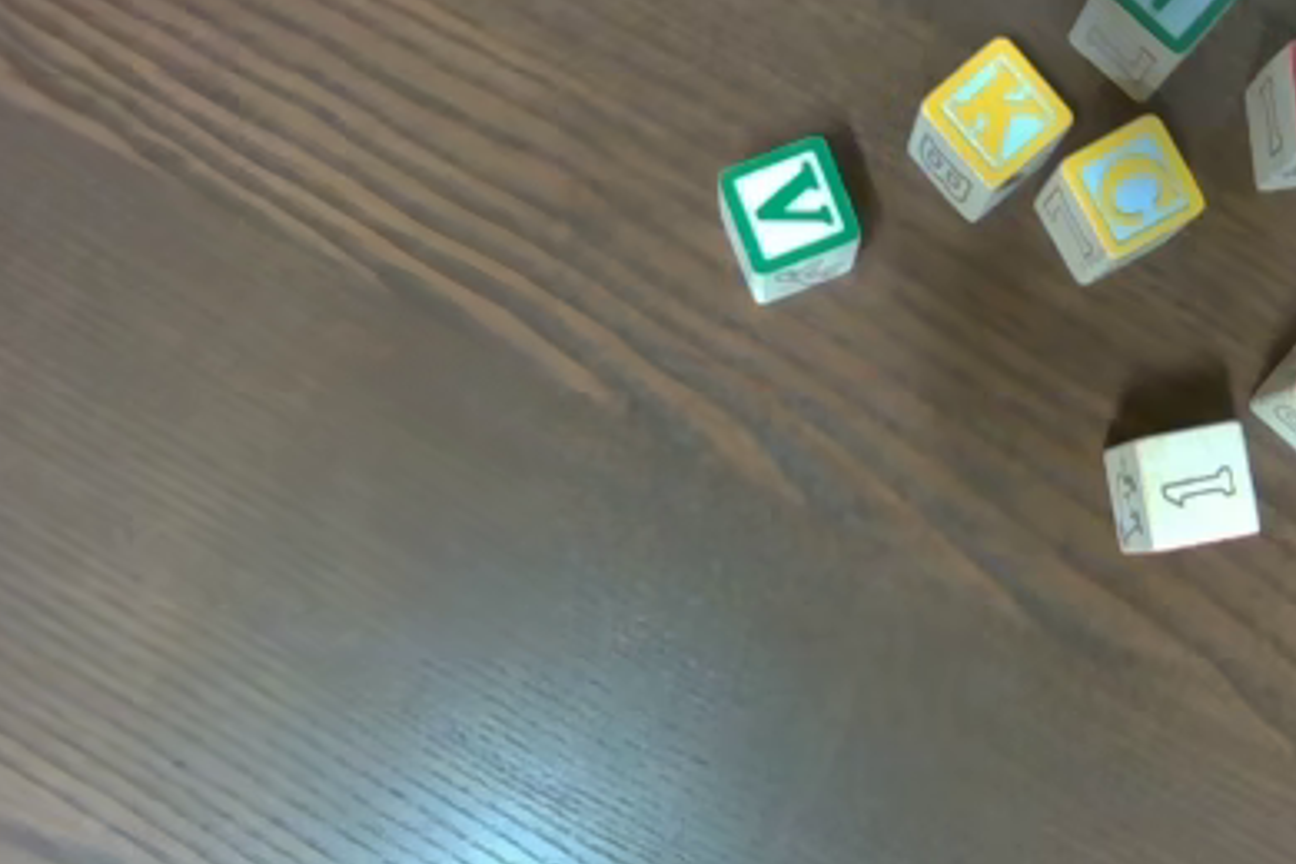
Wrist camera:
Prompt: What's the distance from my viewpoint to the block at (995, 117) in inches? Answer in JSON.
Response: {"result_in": 11.1}

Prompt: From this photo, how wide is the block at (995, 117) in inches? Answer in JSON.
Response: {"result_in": 1.5}

